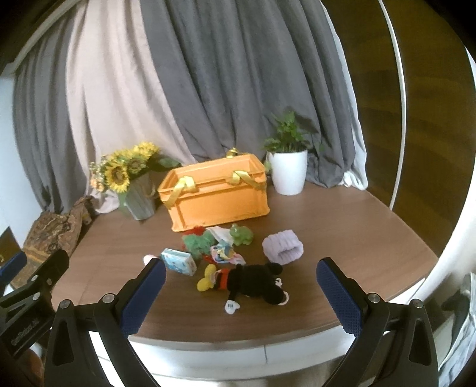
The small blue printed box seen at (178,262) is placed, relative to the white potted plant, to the left in this shot.
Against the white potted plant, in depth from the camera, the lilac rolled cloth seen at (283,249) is closer.
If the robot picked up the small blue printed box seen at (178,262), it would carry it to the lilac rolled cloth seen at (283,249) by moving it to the right in the frame.
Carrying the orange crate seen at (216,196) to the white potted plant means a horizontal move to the right in the frame.
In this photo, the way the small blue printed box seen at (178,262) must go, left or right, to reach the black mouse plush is right.
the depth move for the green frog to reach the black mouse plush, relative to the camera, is closer
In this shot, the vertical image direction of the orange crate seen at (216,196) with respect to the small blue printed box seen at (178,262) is up.
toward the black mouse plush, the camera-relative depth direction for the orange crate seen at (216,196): closer
